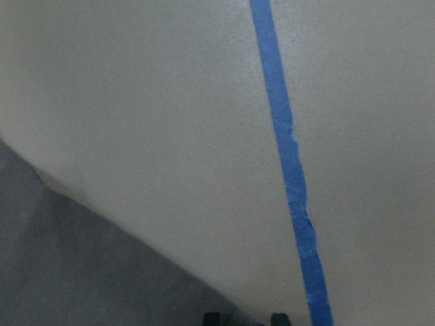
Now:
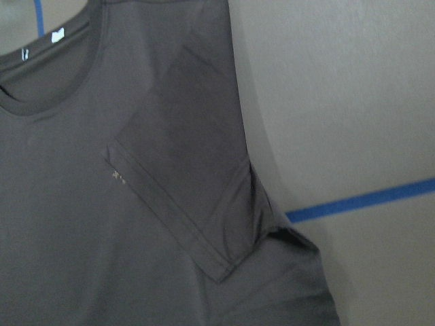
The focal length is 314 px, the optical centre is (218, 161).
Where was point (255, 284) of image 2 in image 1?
out of view
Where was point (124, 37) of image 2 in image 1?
out of view
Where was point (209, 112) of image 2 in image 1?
out of view
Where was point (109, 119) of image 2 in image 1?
out of view
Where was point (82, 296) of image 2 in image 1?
out of view
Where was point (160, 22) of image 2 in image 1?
out of view
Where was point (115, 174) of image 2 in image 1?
out of view
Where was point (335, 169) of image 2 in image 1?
out of view
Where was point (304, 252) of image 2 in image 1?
out of view
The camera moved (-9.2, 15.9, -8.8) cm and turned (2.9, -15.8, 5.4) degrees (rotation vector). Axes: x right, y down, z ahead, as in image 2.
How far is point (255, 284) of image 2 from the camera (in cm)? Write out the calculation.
Same point in image 1: out of view, so can't triangulate
Depth ≈ 25.0 cm
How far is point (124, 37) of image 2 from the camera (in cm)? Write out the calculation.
Same point in image 1: out of view, so can't triangulate
Depth ≈ 33.2 cm
